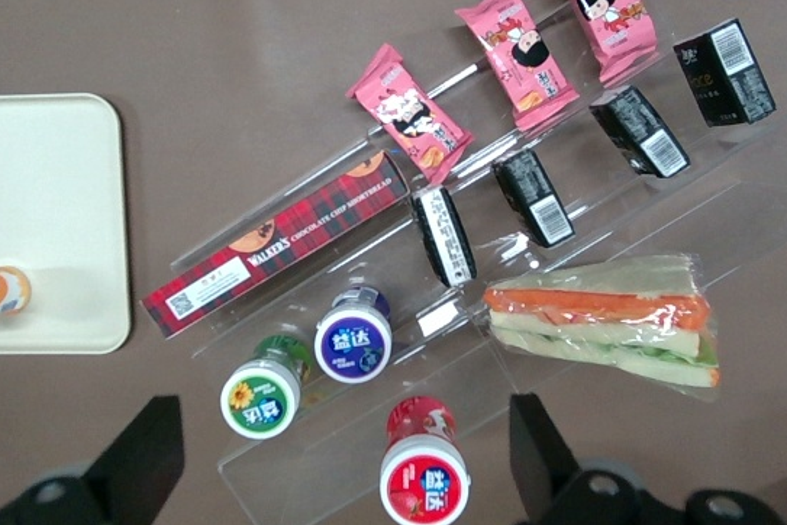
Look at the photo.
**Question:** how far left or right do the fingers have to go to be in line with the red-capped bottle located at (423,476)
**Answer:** Looks like 3.2 cm right.

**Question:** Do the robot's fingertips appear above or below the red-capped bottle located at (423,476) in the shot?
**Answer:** The robot's fingertips appear above the red-capped bottle located at (423,476) in the shot.

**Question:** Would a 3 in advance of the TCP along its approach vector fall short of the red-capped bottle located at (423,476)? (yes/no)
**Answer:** Yes

